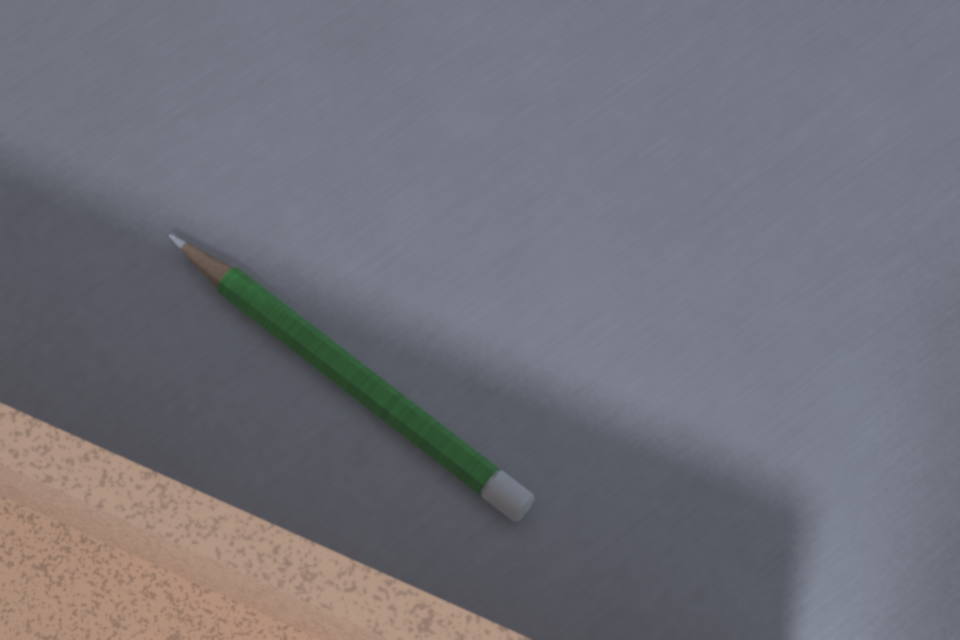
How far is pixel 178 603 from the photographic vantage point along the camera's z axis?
1.807ft

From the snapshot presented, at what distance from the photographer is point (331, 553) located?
0.44 metres

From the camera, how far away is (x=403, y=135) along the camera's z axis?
593 millimetres

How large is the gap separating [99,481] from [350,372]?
0.13 meters

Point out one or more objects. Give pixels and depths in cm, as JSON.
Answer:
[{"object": "pencil", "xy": [363, 384], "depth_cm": 56.2}]

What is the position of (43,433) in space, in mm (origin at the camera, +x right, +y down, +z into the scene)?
(-104, 27, 445)

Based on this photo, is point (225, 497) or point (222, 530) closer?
point (222, 530)

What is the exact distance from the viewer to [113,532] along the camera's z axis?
1.633 feet

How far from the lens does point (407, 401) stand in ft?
1.84

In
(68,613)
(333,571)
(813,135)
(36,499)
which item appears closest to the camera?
(333,571)

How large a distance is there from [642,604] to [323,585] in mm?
146

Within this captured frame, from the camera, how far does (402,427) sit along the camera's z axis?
22.03 inches

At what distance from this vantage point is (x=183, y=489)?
0.44m

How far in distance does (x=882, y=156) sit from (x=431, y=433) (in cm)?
16.8

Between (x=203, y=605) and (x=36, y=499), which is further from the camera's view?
(x=203, y=605)

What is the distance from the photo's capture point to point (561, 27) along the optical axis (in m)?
0.60

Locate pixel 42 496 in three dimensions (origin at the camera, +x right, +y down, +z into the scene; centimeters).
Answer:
(-11.3, 4.6, 48.6)

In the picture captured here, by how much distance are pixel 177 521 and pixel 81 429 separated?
139 millimetres
